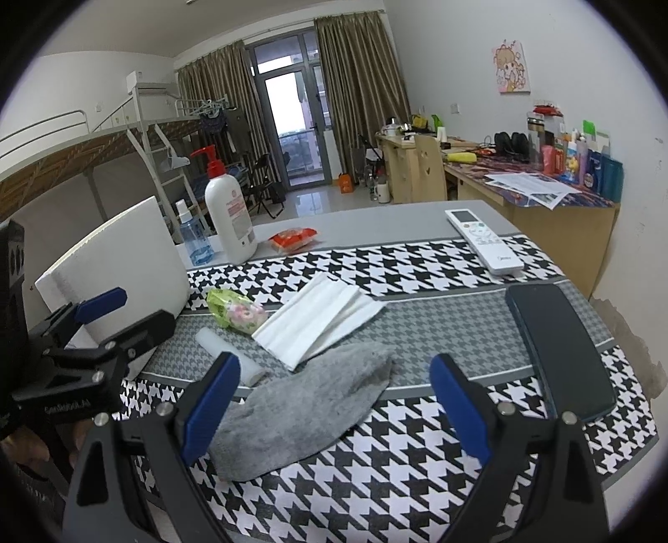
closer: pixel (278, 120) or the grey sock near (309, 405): The grey sock near (309, 405).
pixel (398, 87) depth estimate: 2.70 m.
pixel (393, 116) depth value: 2.99 m.
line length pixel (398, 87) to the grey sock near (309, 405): 3.91 m.
